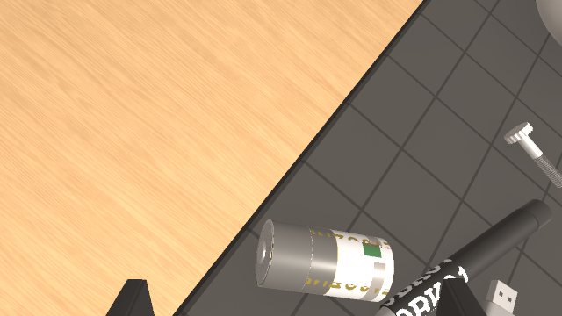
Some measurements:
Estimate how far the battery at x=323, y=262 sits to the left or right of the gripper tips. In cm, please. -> It's 1.1 cm right.
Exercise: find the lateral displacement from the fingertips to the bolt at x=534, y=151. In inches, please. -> It's 5.2 in right.
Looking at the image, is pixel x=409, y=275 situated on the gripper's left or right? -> Right, as far as I can tell.
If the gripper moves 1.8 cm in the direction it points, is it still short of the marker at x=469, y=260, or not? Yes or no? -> Yes.
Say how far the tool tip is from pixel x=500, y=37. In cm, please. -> 21.5 cm from the fingertips.
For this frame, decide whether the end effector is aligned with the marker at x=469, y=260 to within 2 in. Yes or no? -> No.
